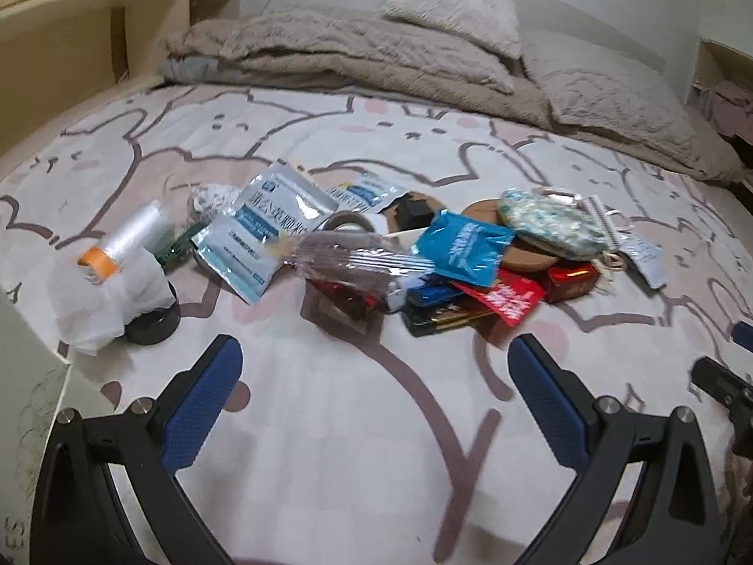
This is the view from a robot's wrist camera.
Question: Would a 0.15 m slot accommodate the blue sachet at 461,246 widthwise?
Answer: yes

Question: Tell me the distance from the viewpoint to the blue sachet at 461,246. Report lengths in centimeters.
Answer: approximately 22.1 cm

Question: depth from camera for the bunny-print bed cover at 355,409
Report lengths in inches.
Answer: approximately 6.0 in

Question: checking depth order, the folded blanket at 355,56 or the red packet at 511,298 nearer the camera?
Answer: the red packet

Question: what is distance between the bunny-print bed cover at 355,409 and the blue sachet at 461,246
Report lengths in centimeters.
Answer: approximately 13.2 cm

